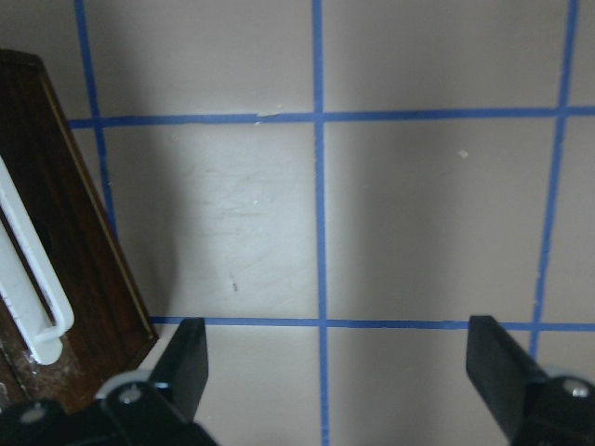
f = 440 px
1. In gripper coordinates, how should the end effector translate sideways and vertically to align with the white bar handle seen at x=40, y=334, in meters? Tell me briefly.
Go 0.222 m left and 0.086 m down.
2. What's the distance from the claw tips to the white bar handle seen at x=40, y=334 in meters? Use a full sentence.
The gap between the jaw tips and the white bar handle seen at x=40, y=334 is about 0.287 m.
